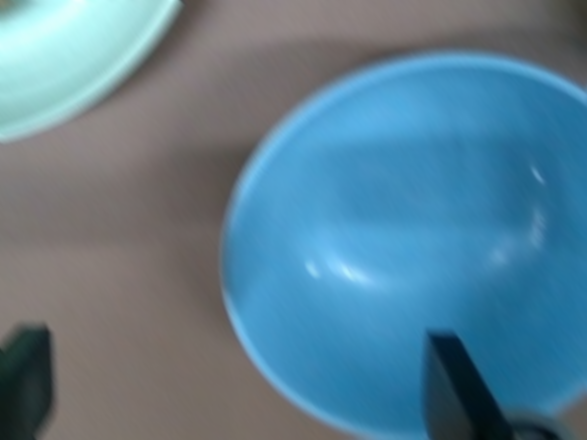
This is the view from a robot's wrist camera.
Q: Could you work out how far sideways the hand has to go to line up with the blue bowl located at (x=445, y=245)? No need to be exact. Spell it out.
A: Seventy-four millimetres to the right.
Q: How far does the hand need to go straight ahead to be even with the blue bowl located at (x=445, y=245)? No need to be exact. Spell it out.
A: Seventy-eight millimetres.
